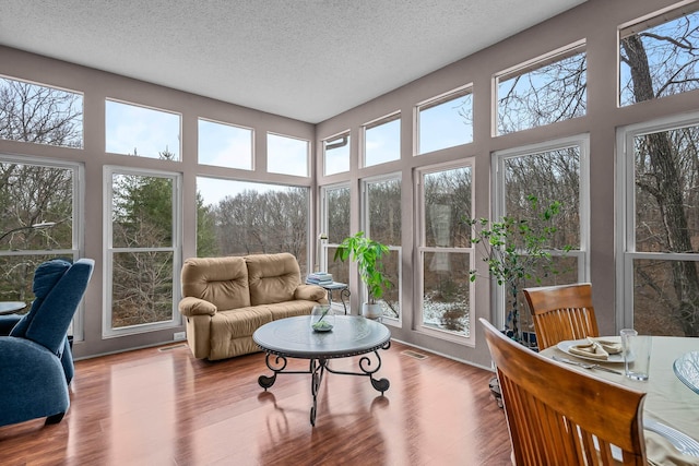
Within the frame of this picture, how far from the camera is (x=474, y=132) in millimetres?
3576

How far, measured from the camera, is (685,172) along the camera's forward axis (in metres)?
2.42

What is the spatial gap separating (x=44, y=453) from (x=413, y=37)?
4.03 meters

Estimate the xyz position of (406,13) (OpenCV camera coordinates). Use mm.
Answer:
(464, -1778, 2906)

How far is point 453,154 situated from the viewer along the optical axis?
376 centimetres

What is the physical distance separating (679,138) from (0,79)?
5741mm

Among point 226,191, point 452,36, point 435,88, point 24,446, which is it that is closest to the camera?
point 24,446

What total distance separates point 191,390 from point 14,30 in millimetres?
3447

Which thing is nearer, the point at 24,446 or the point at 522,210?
the point at 24,446

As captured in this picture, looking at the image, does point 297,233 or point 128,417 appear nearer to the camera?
point 128,417

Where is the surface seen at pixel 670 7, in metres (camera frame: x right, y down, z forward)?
(2.19, -1.54, 2.45)

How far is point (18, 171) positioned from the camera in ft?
11.5

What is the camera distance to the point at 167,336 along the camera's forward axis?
4.26 metres

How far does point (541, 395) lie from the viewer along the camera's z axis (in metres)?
0.71

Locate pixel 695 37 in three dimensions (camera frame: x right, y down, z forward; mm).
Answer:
(2326, -1315, 2414)

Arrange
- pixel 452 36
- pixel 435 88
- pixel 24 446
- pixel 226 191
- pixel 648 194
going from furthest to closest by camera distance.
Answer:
pixel 226 191
pixel 435 88
pixel 452 36
pixel 648 194
pixel 24 446

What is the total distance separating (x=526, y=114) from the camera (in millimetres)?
3266

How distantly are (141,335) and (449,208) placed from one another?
3751mm

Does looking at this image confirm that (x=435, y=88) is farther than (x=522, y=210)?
Yes

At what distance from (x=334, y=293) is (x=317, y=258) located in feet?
2.08

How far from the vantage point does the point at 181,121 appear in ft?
14.5

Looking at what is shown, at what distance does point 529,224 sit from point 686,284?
1.12 metres

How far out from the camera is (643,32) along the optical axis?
2609 mm
